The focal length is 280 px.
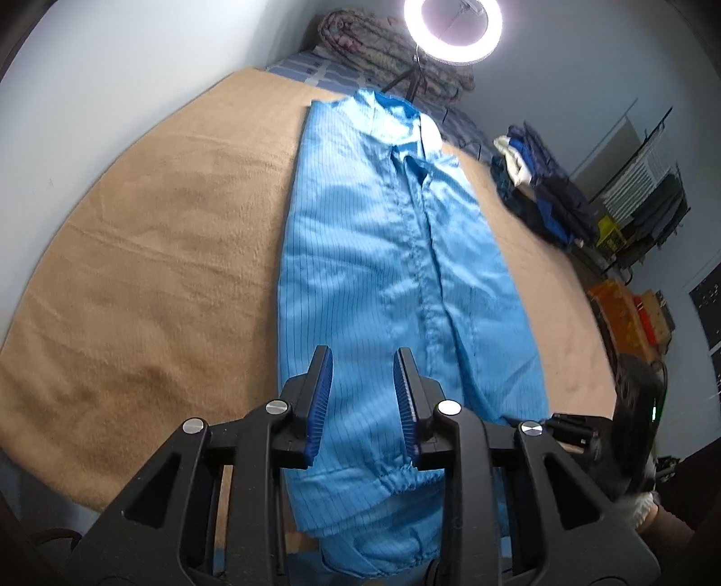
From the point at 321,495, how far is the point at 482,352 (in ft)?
0.675

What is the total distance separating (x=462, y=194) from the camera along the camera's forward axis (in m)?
0.445

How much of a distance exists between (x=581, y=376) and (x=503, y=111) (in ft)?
5.990

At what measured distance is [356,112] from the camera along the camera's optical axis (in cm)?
46.0

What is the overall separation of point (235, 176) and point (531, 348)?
40.0 cm

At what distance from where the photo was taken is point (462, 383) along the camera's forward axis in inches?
8.89

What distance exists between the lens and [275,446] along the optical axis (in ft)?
0.203

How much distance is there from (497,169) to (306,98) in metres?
0.534

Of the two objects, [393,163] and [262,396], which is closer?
[262,396]

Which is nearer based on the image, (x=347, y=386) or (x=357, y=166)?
(x=347, y=386)

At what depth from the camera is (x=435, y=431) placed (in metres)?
0.074

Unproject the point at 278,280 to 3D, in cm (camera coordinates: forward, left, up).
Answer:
(20.6, 6.6, 0.4)

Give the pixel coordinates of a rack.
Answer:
(649, 193)

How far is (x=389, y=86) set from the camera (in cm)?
59.7

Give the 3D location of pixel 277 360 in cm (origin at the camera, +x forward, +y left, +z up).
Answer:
(18.2, 6.1, -5.3)

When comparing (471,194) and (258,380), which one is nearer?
(258,380)

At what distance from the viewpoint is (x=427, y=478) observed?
150 mm

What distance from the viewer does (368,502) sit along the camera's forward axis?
132mm
